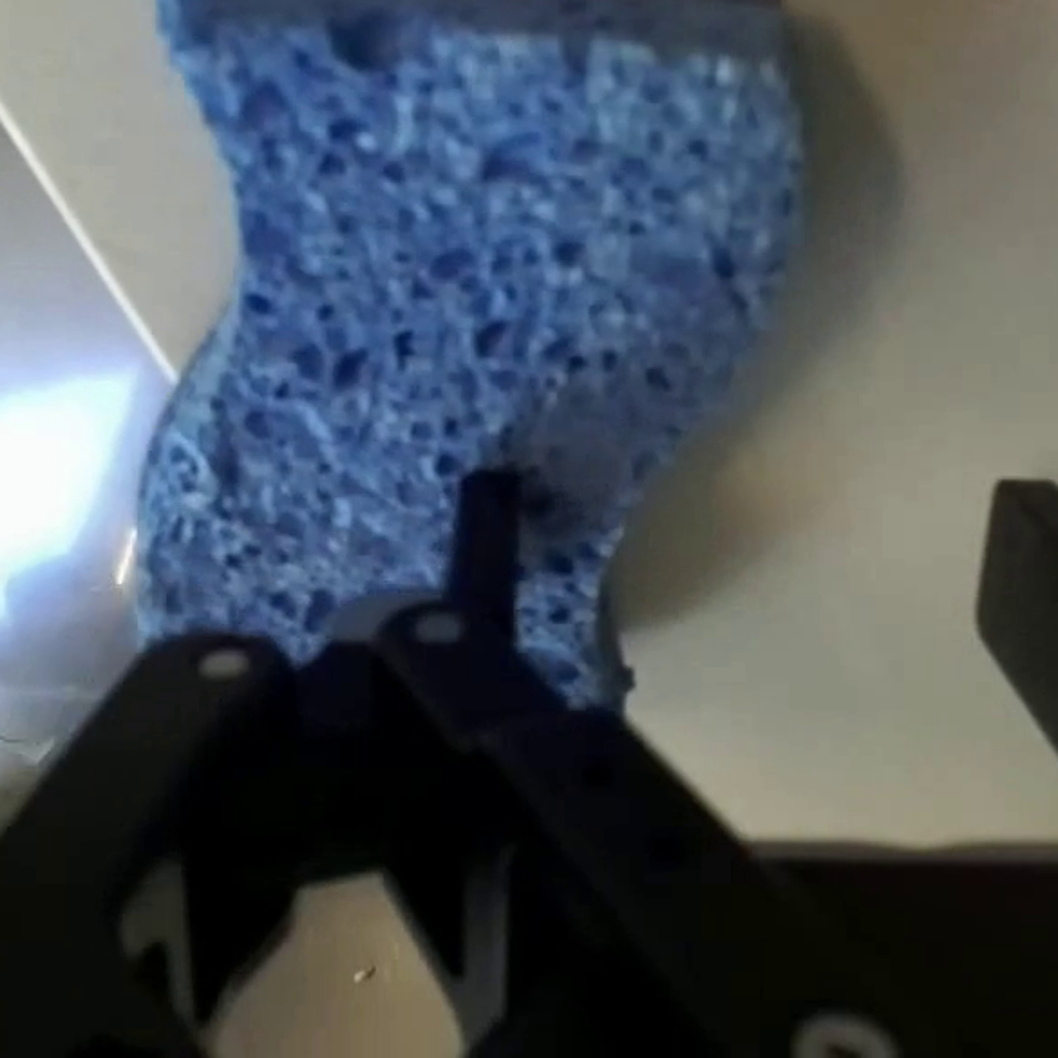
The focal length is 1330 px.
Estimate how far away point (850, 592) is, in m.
0.197
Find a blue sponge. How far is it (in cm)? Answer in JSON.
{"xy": [510, 147], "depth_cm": 13.9}
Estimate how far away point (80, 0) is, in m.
0.145
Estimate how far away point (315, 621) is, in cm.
18.4
